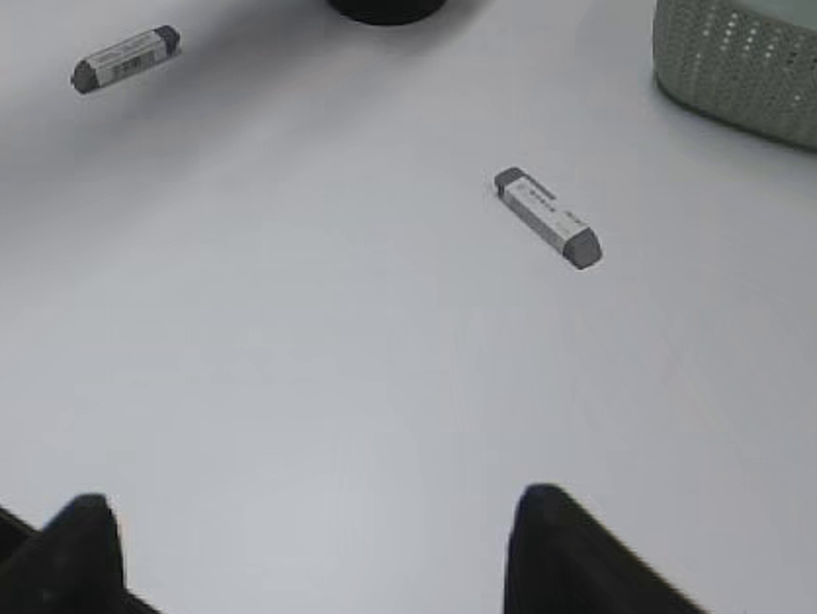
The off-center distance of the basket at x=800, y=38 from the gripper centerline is 22.7 cm right.
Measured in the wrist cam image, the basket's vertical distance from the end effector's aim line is 2.6 cm up.
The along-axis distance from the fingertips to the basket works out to 35.8 cm.
